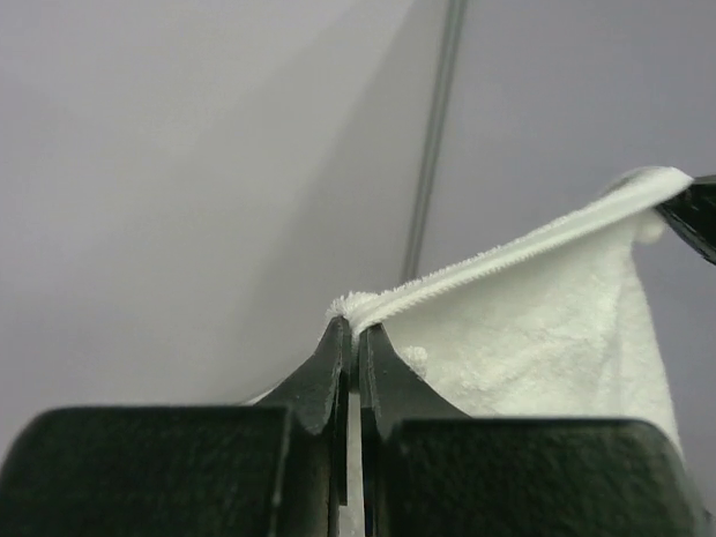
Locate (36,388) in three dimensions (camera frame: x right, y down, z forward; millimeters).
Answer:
(-456, 170, 637)

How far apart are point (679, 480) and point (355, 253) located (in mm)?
984

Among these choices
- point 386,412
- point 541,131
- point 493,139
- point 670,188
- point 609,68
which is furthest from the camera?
point 493,139

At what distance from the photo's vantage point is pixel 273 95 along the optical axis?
70.8 centimetres

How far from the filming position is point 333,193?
88.9cm

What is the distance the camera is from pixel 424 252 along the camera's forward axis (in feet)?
3.649

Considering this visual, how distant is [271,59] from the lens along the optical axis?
0.681m

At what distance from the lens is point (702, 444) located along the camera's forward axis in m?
0.775

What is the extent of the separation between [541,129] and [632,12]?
21.5 centimetres

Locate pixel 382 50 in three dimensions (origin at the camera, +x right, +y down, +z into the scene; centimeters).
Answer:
(4.5, -40.0, 82.7)

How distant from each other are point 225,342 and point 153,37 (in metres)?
0.518

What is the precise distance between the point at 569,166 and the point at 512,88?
0.182 metres

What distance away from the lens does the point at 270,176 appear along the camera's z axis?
76.9cm

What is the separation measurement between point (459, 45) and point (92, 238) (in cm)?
73.9

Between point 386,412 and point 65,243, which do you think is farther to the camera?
point 65,243

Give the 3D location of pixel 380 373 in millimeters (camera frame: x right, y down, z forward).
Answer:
(5, 22, 94)

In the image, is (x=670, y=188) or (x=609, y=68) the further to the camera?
(x=609, y=68)

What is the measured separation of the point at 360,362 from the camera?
10.6 centimetres

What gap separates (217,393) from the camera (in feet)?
2.927

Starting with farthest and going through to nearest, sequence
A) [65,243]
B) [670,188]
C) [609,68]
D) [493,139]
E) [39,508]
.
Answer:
[493,139]
[609,68]
[65,243]
[670,188]
[39,508]

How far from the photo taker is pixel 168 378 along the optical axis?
0.792 metres

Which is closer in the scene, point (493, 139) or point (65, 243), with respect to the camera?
point (65, 243)

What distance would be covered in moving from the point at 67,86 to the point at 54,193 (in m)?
0.129
